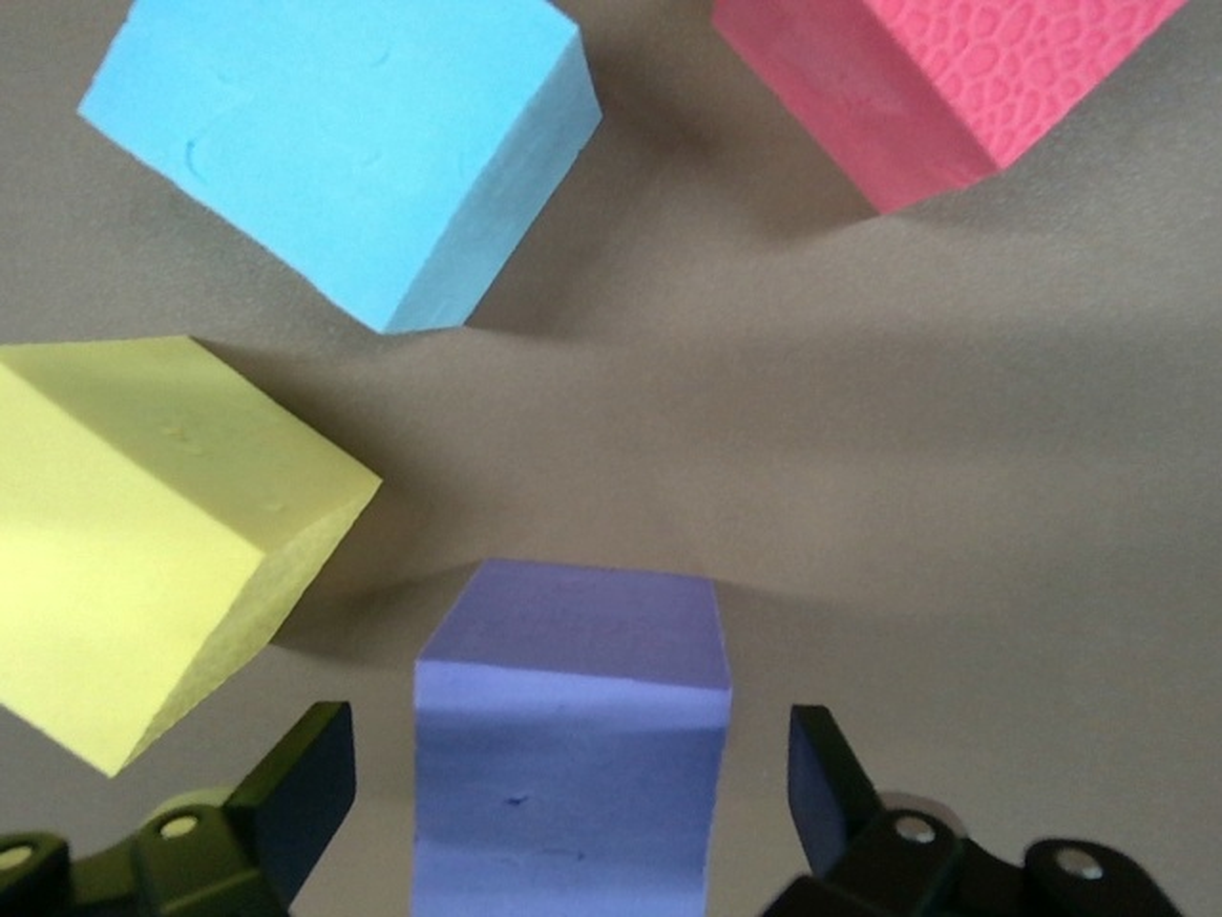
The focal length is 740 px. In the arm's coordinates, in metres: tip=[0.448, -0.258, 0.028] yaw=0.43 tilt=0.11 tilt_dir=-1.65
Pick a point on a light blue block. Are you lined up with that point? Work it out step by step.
Light blue block: pixel (388, 142)
Going straight down, the gripper lands at: (570, 746)
Offset right in the picture ≈ -0.023 m
Offset up in the picture ≈ 0.122 m
Picture right, in the arm's axes = (cos(yaw), sin(yaw)) = (cos(0.43), sin(0.43)) = (0.909, 0.417)
Picture up, in the arm's axes = (-sin(yaw), cos(yaw)) = (-0.417, 0.909)
Move = offset right * picture right + offset up * picture up = -0.023 * (0.909, 0.417) + 0.122 * (-0.417, 0.909) = (-0.072, 0.101) m
New position = tip + move = (0.448, -0.258) + (-0.072, 0.101) = (0.376, -0.157) m
Length of the move = sqrt((-0.072)^2 + 0.101^2) = 0.124 m
Lined up (within 0.02 m)? 0.124 >= 0.02, so no
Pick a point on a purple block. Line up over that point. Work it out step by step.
Purple block: pixel (575, 682)
Going straight down, the gripper lands at: (570, 746)
Offset right in the picture ≈ 0.004 m
Offset up in the picture ≈ 0.027 m
Picture right, in the arm's axes = (cos(yaw), sin(yaw)) = (cos(0.43), sin(0.43)) = (0.909, 0.417)
Picture up, in the arm's axes = (-sin(yaw), cos(yaw)) = (-0.417, 0.909)
Move = offset right * picture right + offset up * picture up = 0.004 * (0.909, 0.417) + 0.027 * (-0.417, 0.909) = (-0.008, 0.026) m
New position = tip + move = (0.448, -0.258) + (-0.008, 0.026) = (0.440, -0.232) m
Length of the move = sqrt((-0.008)^2 + 0.026^2) = 0.027 m
Already lined up (within 0.02 m)? 0.027 >= 0.02, so no
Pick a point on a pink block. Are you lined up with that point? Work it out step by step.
Pink block: pixel (923, 94)
Going straight down, the gripper lands at: (570, 746)
Offset right in the picture ≈ 0.062 m
Offset up in the picture ≈ 0.126 m
Picture right, in the arm's axes = (cos(yaw), sin(yaw)) = (cos(0.43), sin(0.43)) = (0.909, 0.417)
Picture up, in the arm's axes = (-sin(yaw), cos(yaw)) = (-0.417, 0.909)
Move = offset right * picture right + offset up * picture up = 0.062 * (0.909, 0.417) + 0.126 * (-0.417, 0.909) = (0.004, 0.140) m
New position = tip + move = (0.448, -0.258) + (0.004, 0.140) = (0.452, -0.118) m
Length of the move = sqrt(0.004^2 + 0.140^2) = 0.140 m
Lined up (within 0.02 m)? 0.140 >= 0.02, so no
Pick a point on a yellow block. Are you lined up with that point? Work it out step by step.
Yellow block: pixel (176, 507)
Going straight down, the gripper lands at: (570, 746)
Offset right in the picture ≈ -0.068 m
Offset up in the picture ≈ 0.061 m
Picture right, in the arm's axes = (cos(yaw), sin(yaw)) = (cos(0.43), sin(0.43)) = (0.909, 0.417)
Picture up, in the arm's axes = (-sin(yaw), cos(yaw)) = (-0.417, 0.909)
Move = offset right * picture right + offset up * picture up = -0.068 * (0.909, 0.417) + 0.061 * (-0.417, 0.909) = (-0.087, 0.027) m
New position = tip + move = (0.448, -0.258) + (-0.087, 0.027) = (0.361, -0.231) m
Length of the move = sqrt((-0.087)^2 + 0.027^2) = 0.091 m
Lined up (within 0.02 m)? 0.091 >= 0.02, so no
